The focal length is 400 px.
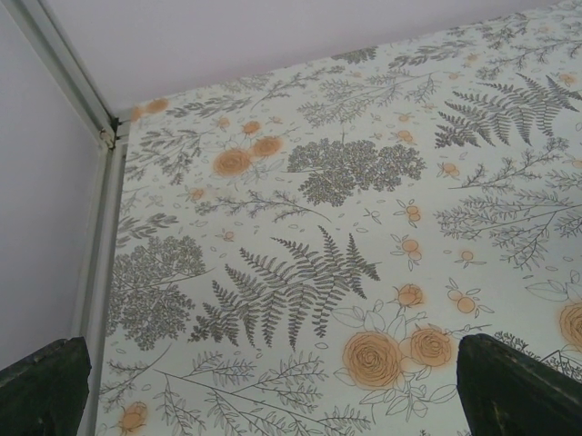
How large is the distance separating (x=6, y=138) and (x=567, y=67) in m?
0.563

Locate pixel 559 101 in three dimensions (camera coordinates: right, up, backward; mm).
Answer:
(264, 115, -404)

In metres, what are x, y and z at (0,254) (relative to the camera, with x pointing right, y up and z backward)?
(-0.234, -0.030, -0.298)

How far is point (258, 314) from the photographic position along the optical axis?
30.7 centimetres

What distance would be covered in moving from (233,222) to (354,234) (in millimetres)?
111

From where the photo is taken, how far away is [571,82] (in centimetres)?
41.8

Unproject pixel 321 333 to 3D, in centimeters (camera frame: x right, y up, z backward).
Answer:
(2.2, -8.5, -29.3)

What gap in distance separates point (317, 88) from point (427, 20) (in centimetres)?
17.4

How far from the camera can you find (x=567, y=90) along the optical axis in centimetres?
41.2

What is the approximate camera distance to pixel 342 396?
0.871 feet

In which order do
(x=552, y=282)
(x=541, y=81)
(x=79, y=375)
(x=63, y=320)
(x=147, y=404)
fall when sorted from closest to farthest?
(x=79, y=375)
(x=147, y=404)
(x=552, y=282)
(x=63, y=320)
(x=541, y=81)

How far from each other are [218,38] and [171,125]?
122 millimetres

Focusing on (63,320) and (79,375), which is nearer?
(79,375)

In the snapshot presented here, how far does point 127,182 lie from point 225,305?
19.4 centimetres

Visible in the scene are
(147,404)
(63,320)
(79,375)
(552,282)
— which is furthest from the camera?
(63,320)

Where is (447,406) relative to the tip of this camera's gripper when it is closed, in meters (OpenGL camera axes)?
(0.104, -0.085, -0.160)

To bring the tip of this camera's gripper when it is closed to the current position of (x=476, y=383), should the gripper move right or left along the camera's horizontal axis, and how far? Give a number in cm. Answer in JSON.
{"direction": "right", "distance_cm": 4.6}

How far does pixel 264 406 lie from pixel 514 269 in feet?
0.688

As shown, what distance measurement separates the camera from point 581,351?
267 millimetres

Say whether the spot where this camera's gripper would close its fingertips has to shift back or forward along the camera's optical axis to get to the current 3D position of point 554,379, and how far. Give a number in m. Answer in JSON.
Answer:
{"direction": "back", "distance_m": 0.024}

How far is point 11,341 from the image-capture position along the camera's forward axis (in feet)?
0.957

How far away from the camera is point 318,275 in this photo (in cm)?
32.1

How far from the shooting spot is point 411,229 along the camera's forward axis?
1.106 ft

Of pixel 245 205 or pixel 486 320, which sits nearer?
pixel 486 320

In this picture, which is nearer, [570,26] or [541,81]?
[541,81]

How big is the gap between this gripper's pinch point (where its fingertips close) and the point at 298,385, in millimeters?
195

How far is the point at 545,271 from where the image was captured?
30.1cm
